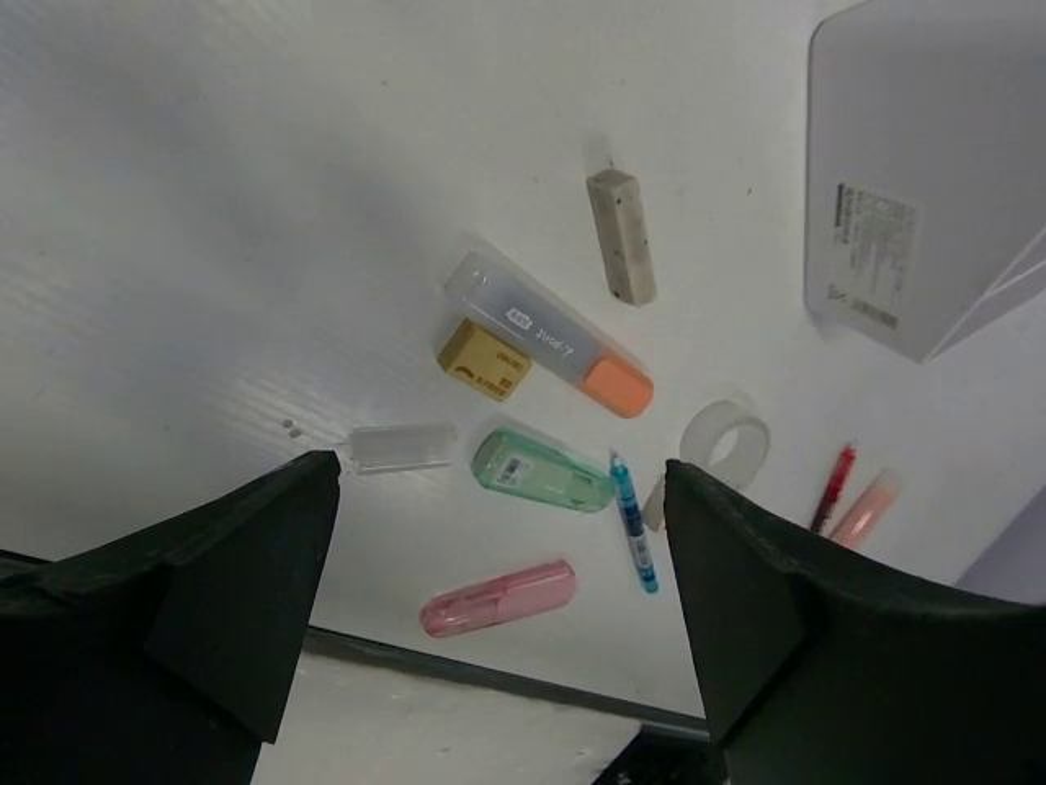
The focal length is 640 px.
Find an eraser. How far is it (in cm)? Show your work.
Pixel: (615, 200)
Endpoints: (609, 168), (637, 304)
Apparent span = √((637 - 609)² + (304 - 168)²) = 139 px
True span ≈ 5.5 cm
Distance = focal length × true span / apparent span = 640 × 5.5 / 139 = 25.3 cm
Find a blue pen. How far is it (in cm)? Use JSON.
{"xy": [618, 473], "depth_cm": 33.2}
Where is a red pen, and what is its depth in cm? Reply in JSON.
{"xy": [847, 457], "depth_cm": 43.8}
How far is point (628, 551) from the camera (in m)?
0.38
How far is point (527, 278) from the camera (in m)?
0.26
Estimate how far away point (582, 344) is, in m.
0.27
